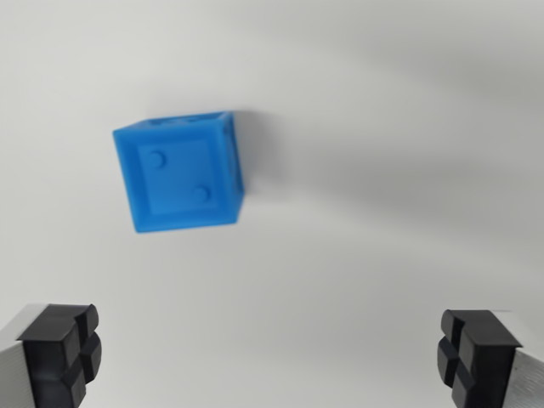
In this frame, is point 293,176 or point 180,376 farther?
point 180,376

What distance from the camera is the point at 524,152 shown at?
0.856 ft

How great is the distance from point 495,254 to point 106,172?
25.1 centimetres

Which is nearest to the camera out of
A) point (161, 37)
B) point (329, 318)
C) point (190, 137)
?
point (190, 137)

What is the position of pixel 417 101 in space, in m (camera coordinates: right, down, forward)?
(0.081, -0.061, 0.253)

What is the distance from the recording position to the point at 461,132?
0.846 feet

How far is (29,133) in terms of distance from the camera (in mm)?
259

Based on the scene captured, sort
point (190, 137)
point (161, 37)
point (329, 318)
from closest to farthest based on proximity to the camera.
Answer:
point (190, 137) < point (161, 37) < point (329, 318)

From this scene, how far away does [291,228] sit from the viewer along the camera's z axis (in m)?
0.274

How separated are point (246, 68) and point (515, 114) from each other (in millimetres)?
160

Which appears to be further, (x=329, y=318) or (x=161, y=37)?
(x=329, y=318)

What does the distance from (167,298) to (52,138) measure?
0.403ft

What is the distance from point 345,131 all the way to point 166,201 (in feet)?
0.371

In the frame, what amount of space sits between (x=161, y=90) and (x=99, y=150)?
53 millimetres

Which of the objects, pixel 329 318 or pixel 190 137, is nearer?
pixel 190 137

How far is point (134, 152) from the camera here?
8.35 inches

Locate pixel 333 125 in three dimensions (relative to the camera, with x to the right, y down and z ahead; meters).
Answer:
(0.032, -0.048, 0.257)

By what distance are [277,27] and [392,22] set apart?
0.064 meters

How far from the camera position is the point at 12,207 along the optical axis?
0.890ft

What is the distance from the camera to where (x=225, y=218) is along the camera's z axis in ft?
0.717

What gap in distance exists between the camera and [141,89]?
0.252 meters

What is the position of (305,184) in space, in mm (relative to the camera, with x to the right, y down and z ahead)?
(16, -13, 266)

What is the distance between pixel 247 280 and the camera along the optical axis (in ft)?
0.930
